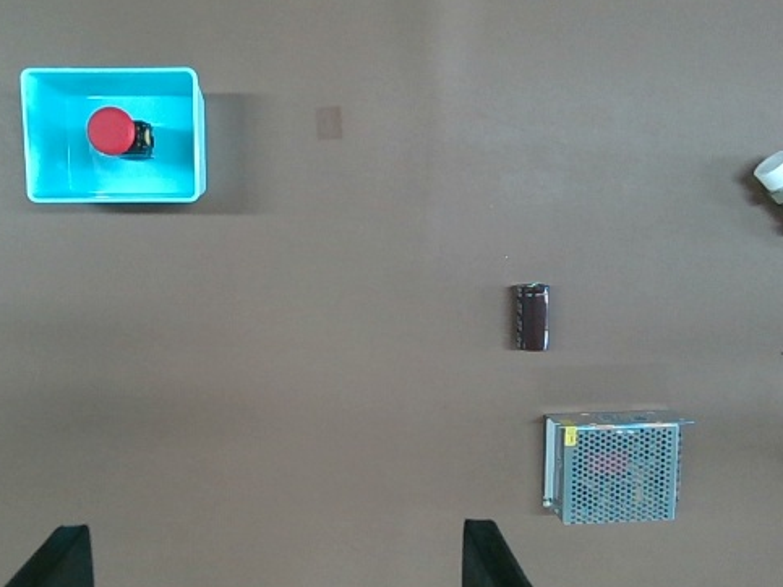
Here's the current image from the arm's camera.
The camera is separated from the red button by fifty-one centimetres.
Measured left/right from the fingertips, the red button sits sixteen centimetres left.
